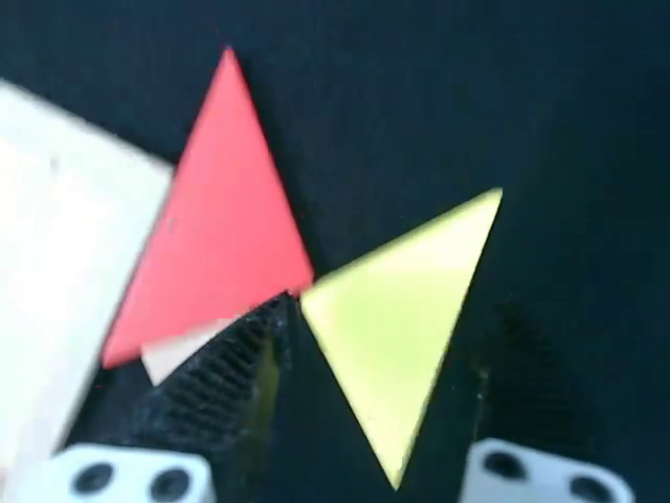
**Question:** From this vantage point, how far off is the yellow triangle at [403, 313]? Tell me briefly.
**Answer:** The depth is 15.0 centimeters.

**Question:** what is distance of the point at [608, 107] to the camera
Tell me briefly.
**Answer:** 14.7 centimeters from the camera.

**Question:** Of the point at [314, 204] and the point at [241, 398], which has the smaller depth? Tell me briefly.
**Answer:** It looks like the point at [241, 398] is nearer.

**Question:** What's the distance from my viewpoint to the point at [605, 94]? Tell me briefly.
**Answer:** It's 14.7 centimeters away.

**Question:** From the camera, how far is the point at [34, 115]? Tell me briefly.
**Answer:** The depth is 13.3 centimeters.

